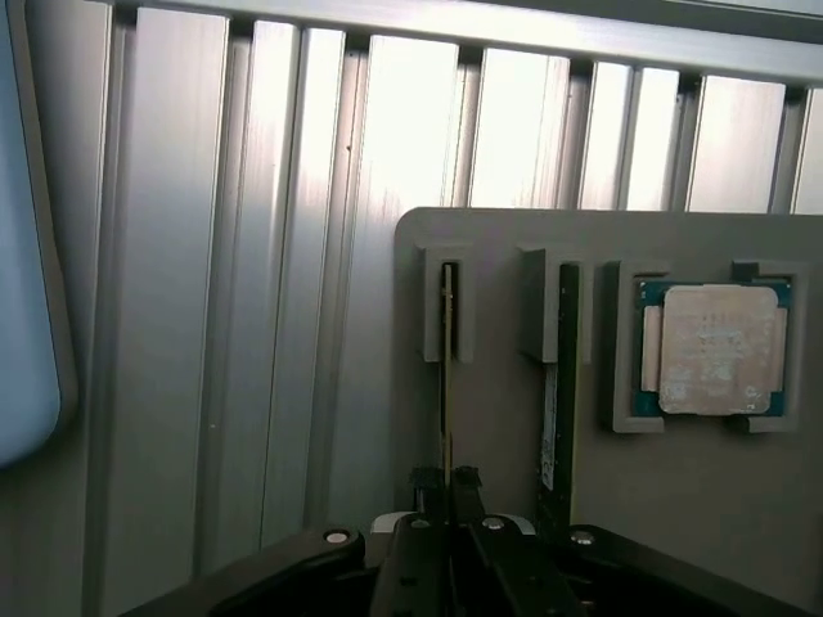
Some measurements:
In the actual world, the bigger dark card at (566, 387) is how far from the grey holder at (515, 232), in millimetres?
Answer:
About 56 mm
Let's figure out how wide the square CPU chip at (716, 348) is. Measure in millimetres.
Answer:
About 49 mm
Find the distance between the bigger dark card at (566, 387) and the camera. Measure in millimetres.
Answer:
About 155 mm
